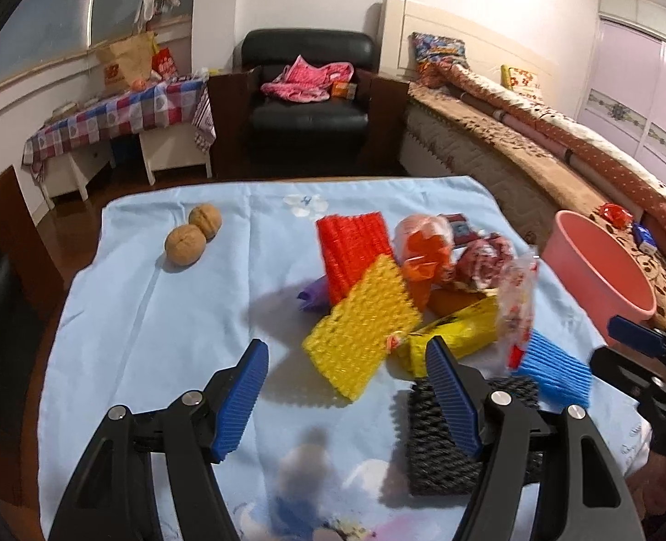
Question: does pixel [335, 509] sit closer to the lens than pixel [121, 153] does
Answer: yep

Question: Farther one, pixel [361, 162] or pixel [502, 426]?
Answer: pixel [361, 162]

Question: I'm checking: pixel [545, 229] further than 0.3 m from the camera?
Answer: yep

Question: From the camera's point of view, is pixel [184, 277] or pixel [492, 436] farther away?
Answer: pixel [184, 277]

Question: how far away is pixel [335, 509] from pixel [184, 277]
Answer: 0.210 m

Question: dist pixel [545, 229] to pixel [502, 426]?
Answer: 0.689 m

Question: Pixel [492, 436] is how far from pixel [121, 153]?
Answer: 2.146 m

